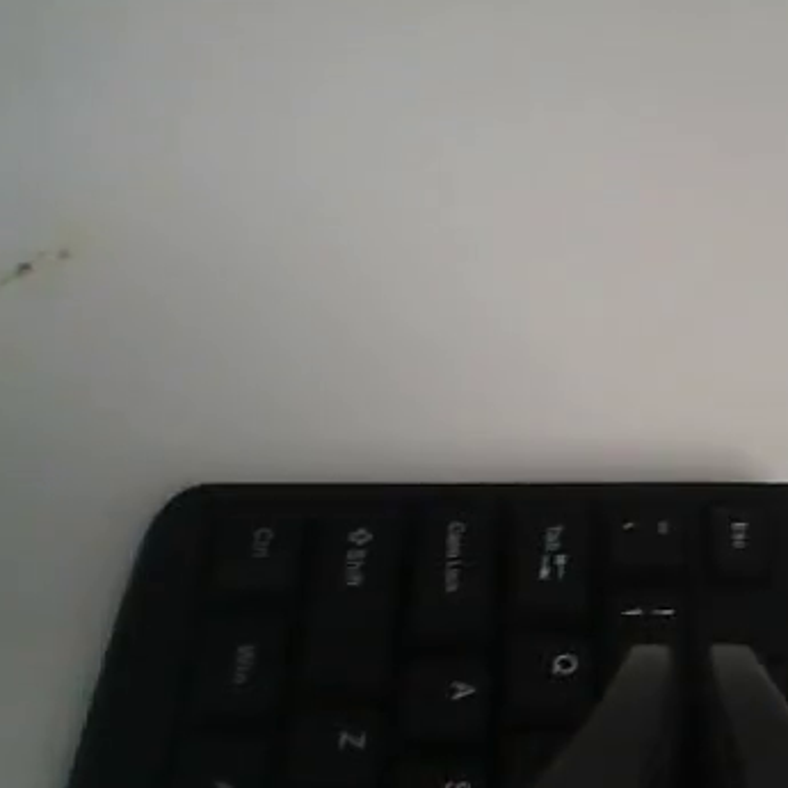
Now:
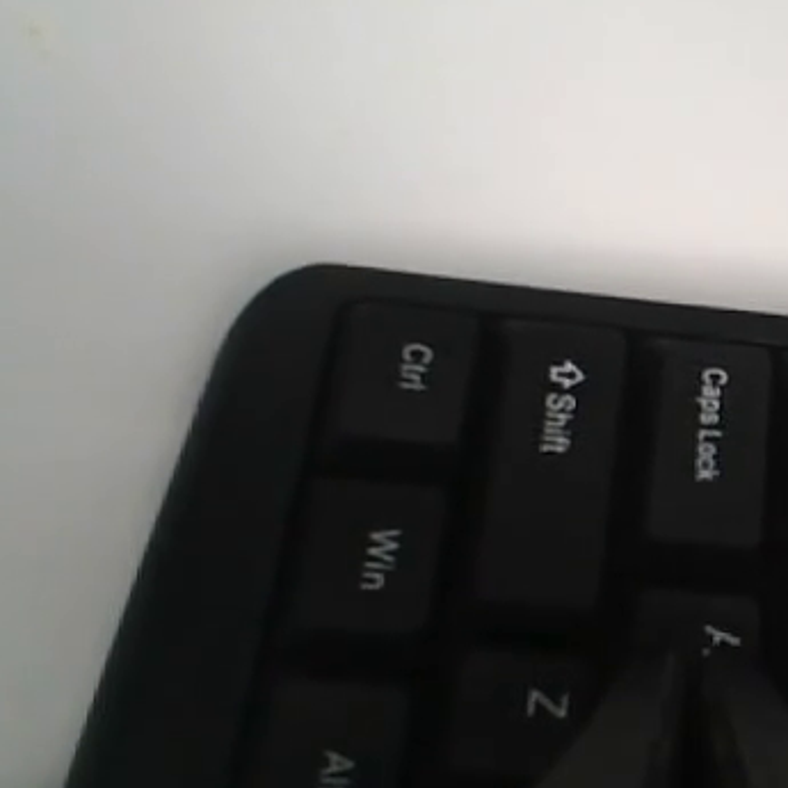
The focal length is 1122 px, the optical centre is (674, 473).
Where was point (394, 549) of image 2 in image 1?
[251, 657]
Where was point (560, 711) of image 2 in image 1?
[360, 743]
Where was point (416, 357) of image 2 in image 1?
[263, 536]
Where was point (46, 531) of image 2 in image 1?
[31, 676]
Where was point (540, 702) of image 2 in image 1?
[347, 739]
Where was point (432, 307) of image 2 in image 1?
[275, 503]
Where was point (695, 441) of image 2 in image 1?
[445, 569]
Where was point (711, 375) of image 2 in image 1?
[454, 527]
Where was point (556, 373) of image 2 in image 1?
[353, 536]
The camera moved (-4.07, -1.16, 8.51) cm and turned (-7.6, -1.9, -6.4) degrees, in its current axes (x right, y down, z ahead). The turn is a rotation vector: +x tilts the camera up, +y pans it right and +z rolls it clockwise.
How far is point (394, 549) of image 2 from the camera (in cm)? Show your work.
Same point in image 1: (251, 657)
Lens distortion: small
Corrected for the turn = (251, 657) rotated by (7.6, 1.9, 6.4) degrees = (288, 461)
Shift in x = 288 − 394 = -106 px
Pixels from centre = 288 − 674 = -386 px
Depth = (focal length × move right − pixels from centre × move ahead) ÷ shift = (1122 × (-4.07) − (-386) × 8.51) ÷ (-106) = (-4566.54 − (-3284.86)) ÷ (-106) = -1281.68 ÷ (-106) = 12.1 cm
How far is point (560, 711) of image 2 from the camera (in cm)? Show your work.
Same point in image 1: (360, 743)
Lens distortion: small
Corrected for the turn = (360, 743) rotated by (7.6, 1.9, 6.4) degrees = (387, 555)
Shift in x = 387 − 560 = -173 px
Pixels from centre = 387 − 674 = -287 px
Depth = (focal length × move right − pixels from centre × move ahead) ÷ shift = (1122 × (-4.07) − (-287) × 8.51) ÷ (-173) = (-4566.54 − (-2442.37)) ÷ (-173) = -2124.17 ÷ (-173) = 12.3 cm
